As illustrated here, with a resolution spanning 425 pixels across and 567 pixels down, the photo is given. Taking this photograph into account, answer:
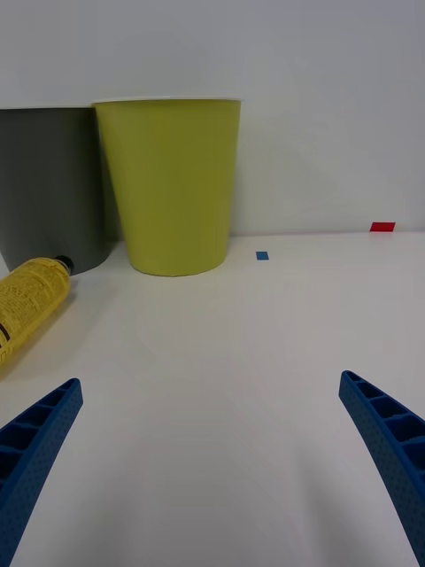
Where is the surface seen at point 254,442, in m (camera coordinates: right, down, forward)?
(0.031, 0.112, 0.244)

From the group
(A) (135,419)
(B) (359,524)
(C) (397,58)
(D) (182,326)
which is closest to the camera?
(B) (359,524)

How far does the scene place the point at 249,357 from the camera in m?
0.330

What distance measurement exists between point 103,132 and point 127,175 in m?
0.064

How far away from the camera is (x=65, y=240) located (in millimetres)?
492

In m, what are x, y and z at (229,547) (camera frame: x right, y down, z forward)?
(0.010, 0.142, 0.184)

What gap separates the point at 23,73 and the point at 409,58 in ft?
1.953

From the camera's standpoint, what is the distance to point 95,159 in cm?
49.3

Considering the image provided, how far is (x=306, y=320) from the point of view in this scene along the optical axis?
1.265ft

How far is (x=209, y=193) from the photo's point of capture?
0.460 metres

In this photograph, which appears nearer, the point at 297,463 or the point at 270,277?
the point at 297,463

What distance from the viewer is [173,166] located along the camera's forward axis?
42.5 cm

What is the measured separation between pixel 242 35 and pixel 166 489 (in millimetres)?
579

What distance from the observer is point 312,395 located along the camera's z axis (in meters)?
0.284

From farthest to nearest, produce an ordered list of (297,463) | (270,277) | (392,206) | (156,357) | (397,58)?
(392,206) > (397,58) > (270,277) > (156,357) > (297,463)

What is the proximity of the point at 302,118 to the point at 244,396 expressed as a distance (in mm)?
474

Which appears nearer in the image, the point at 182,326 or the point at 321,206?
the point at 182,326

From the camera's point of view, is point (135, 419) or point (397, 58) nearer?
point (135, 419)

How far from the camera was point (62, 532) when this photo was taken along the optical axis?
19.4 centimetres

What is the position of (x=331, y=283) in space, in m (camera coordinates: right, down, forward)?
(0.162, 0.000, 0.466)

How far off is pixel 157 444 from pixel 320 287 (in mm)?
300

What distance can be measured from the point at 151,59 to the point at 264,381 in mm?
496

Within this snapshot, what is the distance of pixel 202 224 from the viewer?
0.476 metres
